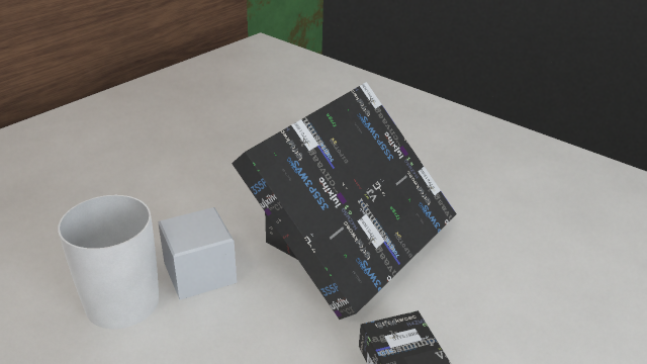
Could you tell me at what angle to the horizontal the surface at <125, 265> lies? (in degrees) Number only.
88
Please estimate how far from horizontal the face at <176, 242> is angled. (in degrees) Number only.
1
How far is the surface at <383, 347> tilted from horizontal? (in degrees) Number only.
0
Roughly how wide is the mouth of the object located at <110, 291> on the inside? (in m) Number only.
0.053
